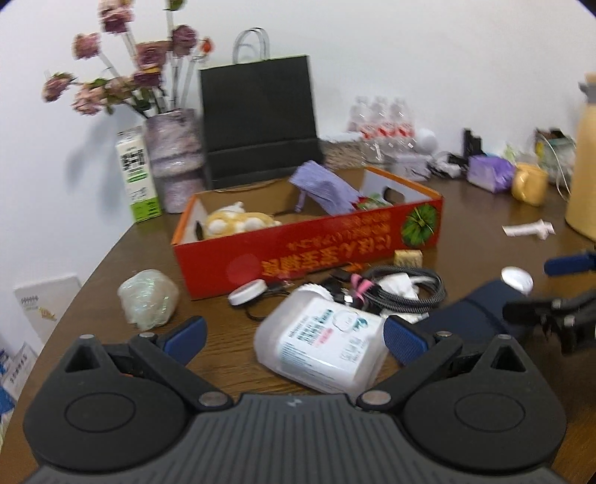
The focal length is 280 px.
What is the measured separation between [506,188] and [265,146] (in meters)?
0.61

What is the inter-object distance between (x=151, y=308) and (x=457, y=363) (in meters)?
0.25

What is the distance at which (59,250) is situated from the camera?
68.9 centimetres

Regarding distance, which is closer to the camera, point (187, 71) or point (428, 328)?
point (428, 328)

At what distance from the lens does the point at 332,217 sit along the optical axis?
289 mm

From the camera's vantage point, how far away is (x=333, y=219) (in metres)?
0.29

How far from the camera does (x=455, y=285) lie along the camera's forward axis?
0.888 feet

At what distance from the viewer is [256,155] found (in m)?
0.60

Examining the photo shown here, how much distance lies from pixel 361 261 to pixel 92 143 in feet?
2.54

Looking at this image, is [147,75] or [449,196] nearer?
[147,75]

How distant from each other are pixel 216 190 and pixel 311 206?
0.578ft

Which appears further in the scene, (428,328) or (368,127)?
(368,127)

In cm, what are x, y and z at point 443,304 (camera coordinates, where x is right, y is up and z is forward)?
(14.8, -5.5, 24.7)

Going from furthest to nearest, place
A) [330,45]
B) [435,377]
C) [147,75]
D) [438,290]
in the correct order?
1. [330,45]
2. [147,75]
3. [438,290]
4. [435,377]

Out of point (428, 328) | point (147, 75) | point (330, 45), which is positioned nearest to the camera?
point (428, 328)

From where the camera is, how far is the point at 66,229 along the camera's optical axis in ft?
2.20

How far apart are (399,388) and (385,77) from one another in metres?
0.84

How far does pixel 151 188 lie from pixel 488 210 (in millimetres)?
748

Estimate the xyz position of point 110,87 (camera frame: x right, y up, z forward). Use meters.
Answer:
(-0.426, 0.372, 0.453)

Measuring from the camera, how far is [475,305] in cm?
19.2

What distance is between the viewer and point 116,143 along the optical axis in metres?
0.61

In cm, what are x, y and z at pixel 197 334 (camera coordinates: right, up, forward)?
(-4.9, -4.3, 12.9)

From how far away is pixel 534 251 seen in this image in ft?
0.99
